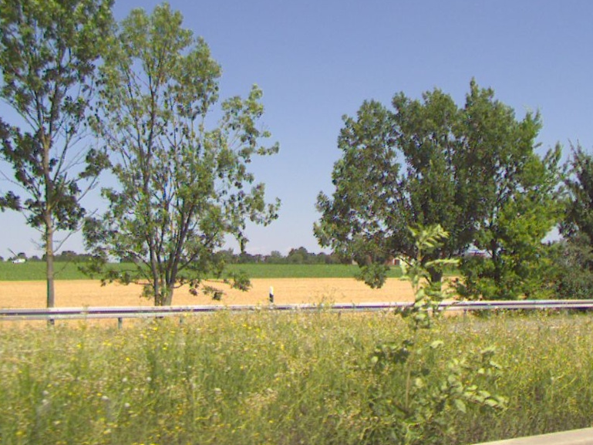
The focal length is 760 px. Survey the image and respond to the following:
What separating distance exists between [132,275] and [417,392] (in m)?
23.8

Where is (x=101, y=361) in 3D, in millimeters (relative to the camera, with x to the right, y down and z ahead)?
(-871, 595, 3327)

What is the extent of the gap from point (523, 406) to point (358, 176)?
28.7 meters

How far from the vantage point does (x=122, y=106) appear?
85.6 ft

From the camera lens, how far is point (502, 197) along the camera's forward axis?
34.9 meters

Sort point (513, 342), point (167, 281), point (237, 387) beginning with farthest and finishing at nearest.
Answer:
point (167, 281) > point (513, 342) > point (237, 387)

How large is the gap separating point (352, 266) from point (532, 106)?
11.3 meters

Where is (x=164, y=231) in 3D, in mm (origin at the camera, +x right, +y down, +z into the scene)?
(-4756, 336, 27134)

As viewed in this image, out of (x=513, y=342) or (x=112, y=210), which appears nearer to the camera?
(x=513, y=342)

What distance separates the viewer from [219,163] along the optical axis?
2658cm

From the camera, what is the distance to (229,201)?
27.5 m

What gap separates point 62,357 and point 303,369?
1051mm

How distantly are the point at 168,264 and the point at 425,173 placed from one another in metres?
11.9

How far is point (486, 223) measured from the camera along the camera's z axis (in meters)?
36.1

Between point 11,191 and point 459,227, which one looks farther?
point 459,227

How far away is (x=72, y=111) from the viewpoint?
26.7m

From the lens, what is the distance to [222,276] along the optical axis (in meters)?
27.4

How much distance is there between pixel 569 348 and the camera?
13.4 ft

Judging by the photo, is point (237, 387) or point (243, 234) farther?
point (243, 234)

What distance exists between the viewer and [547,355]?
3966mm

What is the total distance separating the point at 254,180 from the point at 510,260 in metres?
13.4

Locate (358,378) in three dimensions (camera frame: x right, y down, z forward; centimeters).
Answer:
(26, 64, 321)

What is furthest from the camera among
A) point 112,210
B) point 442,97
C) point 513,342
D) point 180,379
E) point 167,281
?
point 442,97
